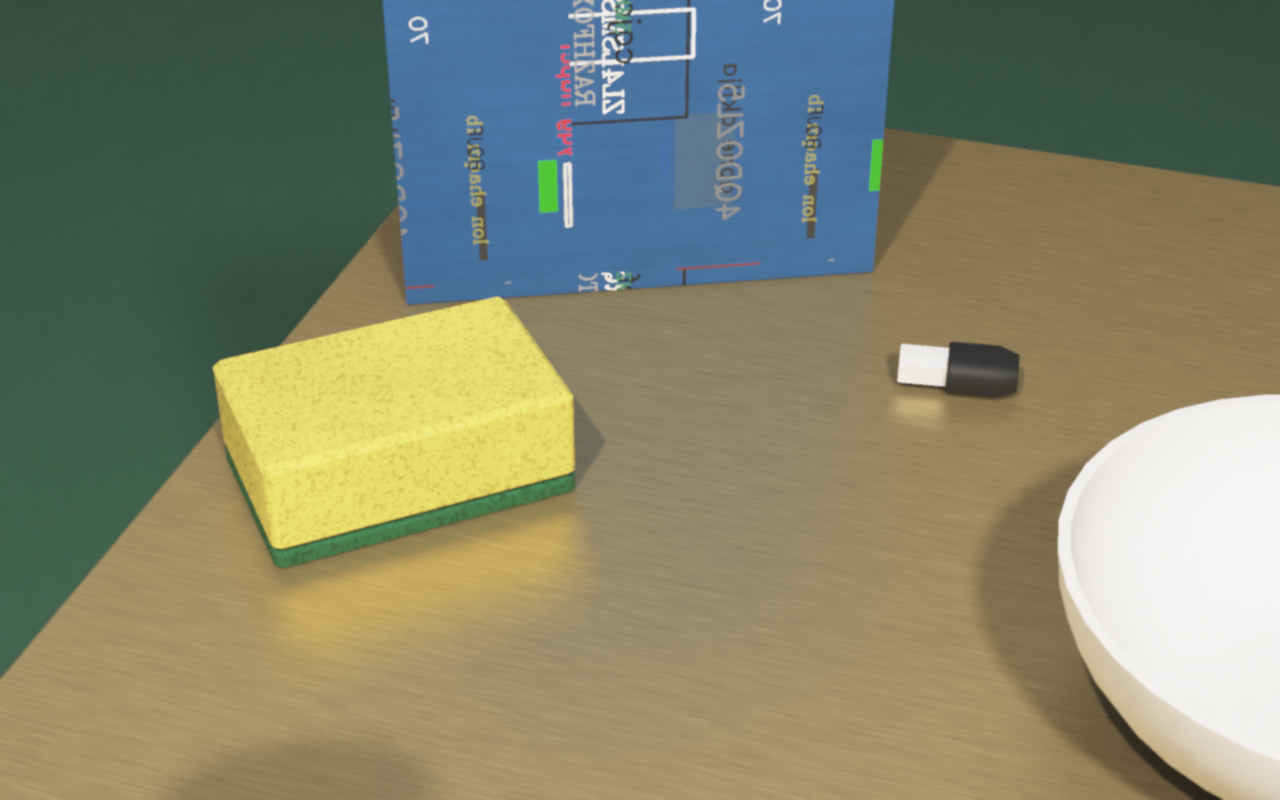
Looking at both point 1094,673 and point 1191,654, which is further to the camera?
point 1191,654

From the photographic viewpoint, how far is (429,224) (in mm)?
658

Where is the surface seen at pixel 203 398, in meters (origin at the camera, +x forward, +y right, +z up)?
(1.745, -0.376, 0.001)

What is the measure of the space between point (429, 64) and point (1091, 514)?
0.247 metres

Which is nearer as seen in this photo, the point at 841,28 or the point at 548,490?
the point at 548,490

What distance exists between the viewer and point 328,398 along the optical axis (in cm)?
57.1

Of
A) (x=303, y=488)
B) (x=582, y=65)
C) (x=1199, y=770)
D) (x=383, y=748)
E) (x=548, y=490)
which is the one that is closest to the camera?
(x=1199, y=770)

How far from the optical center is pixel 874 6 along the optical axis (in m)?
0.634

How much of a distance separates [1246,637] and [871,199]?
20.7 centimetres

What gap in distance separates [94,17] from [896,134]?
179.5cm

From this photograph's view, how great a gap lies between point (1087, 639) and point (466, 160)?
269 millimetres

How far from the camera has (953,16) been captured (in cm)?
237.7

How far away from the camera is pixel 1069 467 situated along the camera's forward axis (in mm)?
603

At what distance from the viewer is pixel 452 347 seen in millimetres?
592

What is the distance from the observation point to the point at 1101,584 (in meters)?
0.523

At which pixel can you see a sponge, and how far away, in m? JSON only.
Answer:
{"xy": [394, 429], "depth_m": 0.559}

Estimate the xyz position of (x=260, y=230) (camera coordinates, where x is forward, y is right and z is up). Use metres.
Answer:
(1.976, -0.370, 0.165)

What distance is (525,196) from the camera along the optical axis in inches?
25.85
